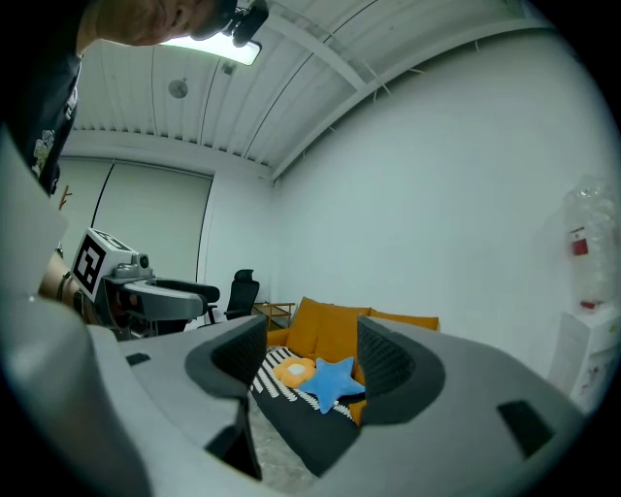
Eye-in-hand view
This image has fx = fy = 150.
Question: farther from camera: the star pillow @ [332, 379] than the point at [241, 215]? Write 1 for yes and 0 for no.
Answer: 0

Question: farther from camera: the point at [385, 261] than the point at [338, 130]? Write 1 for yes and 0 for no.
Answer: 0

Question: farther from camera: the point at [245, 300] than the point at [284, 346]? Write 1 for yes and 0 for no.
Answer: 1

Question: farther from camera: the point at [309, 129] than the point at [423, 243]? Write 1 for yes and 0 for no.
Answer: 1

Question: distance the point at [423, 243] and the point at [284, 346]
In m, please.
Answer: roughly 1.4 m

